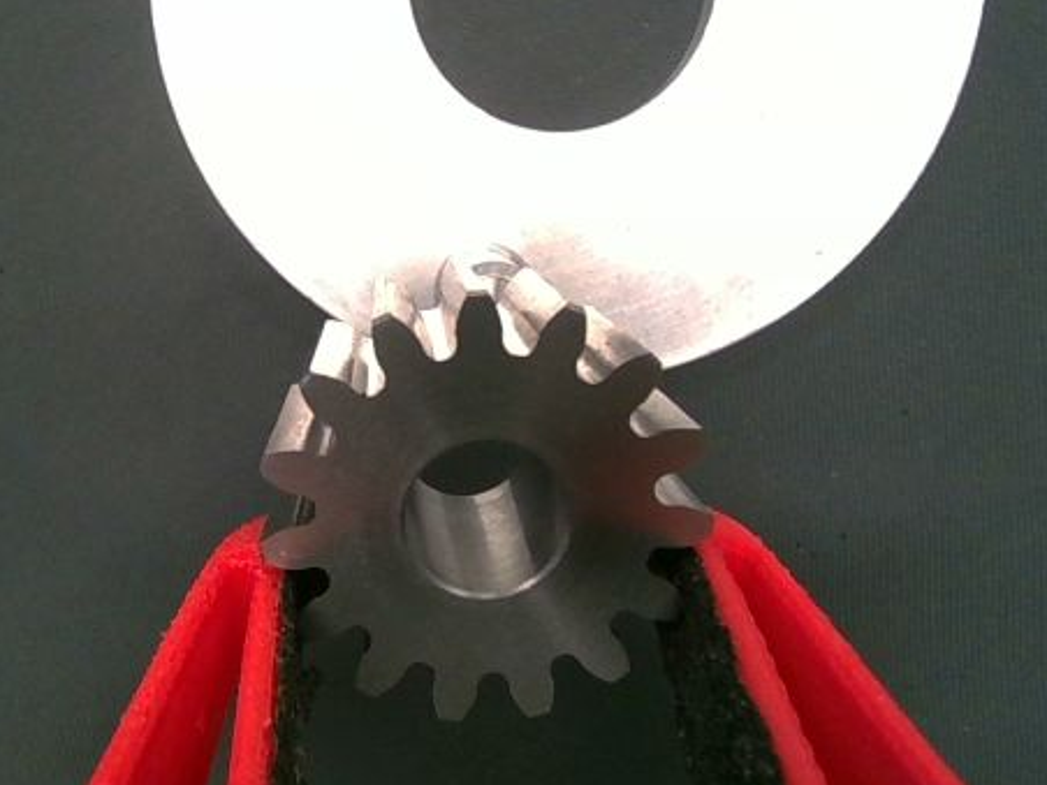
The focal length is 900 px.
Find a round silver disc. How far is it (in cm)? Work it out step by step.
Pixel: (696, 216)
Endpoints: (160, 60), (969, 60)
Span in pixels = 969 - 160 = 809 px
Actual span ~ 13.2 cm
Distance = focal length * actual span / span in pixels = 900 * 13.2 / 809 = 14.7 cm
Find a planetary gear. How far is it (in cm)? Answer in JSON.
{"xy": [499, 519], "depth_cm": 9.4}
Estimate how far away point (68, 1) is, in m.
0.154
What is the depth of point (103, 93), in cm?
15.6
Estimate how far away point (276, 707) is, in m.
0.069
